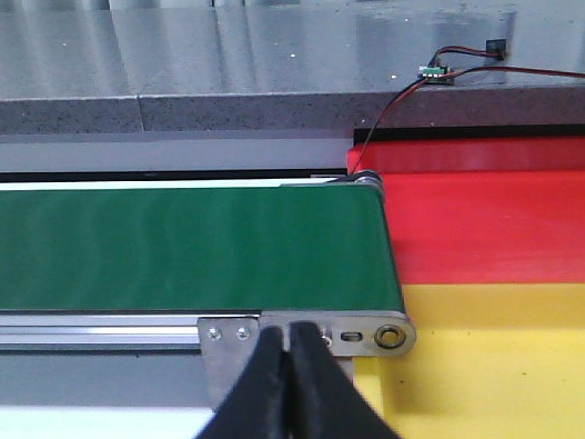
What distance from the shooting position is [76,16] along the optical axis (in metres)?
1.042

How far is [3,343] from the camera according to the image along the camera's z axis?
30.5 centimetres

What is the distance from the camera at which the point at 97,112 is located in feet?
1.866

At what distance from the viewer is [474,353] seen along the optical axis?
1.150 ft

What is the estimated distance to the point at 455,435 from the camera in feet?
0.981

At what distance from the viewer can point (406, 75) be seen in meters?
0.587

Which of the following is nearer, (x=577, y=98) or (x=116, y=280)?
(x=116, y=280)

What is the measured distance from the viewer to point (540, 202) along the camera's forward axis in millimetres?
519

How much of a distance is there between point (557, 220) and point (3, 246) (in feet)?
1.455

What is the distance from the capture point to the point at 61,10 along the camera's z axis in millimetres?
1121

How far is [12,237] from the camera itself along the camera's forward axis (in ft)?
1.215

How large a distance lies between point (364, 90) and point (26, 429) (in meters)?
0.407

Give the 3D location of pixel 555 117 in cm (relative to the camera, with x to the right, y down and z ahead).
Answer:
(25.5, -9.9, 53.9)

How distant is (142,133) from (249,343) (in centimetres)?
36.5

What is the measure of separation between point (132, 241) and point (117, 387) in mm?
91

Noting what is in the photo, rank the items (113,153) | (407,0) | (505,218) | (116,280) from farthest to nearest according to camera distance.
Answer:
1. (407,0)
2. (113,153)
3. (505,218)
4. (116,280)

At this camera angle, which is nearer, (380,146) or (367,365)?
(367,365)

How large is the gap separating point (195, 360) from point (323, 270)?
0.361 ft

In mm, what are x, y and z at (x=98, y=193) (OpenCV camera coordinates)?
(-151, -20, 423)

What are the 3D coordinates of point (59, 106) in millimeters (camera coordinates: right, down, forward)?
(-242, -118, 568)

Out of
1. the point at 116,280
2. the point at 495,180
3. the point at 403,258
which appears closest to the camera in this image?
the point at 116,280

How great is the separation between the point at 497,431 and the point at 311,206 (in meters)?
0.182
